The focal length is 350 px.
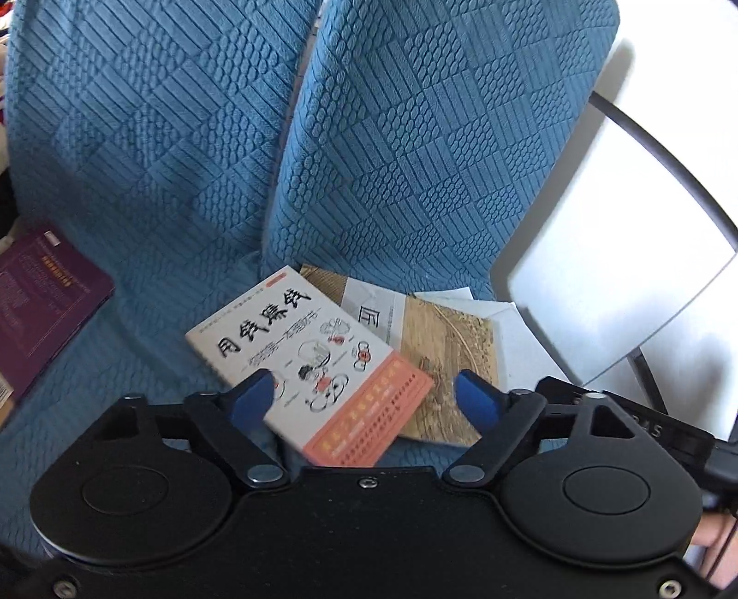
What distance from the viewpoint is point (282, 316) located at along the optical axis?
340mm

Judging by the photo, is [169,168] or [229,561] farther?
[169,168]

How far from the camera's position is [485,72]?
0.306m

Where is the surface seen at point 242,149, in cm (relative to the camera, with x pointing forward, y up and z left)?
(29.7, 13.8, 11.9)

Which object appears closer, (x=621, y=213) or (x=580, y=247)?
(x=621, y=213)

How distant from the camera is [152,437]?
65 millimetres

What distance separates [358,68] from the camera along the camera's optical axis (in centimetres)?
26.2

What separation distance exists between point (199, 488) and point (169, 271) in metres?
0.354

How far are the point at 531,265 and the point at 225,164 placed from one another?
0.506 m

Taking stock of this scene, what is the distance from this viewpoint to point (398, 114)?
0.315 meters

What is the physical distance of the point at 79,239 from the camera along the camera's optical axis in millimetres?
292

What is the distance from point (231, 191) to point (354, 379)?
0.225 m

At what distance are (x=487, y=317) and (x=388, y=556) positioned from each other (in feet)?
1.546

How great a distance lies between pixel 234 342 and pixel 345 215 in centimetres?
18.7

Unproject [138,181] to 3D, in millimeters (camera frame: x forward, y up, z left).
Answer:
(287, 114, 235)

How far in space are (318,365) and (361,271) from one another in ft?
0.535

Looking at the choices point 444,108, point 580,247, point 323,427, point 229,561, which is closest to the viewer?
point 229,561

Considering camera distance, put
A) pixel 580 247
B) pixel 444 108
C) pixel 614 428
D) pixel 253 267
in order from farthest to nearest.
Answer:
pixel 580 247
pixel 253 267
pixel 444 108
pixel 614 428

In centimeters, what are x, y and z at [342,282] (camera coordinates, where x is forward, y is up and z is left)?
(40.8, 1.2, 2.7)

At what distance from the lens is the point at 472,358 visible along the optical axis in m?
0.405

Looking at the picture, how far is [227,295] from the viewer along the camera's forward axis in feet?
1.165

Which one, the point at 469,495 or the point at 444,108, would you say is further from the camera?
the point at 444,108

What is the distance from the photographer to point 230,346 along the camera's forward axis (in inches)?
11.96
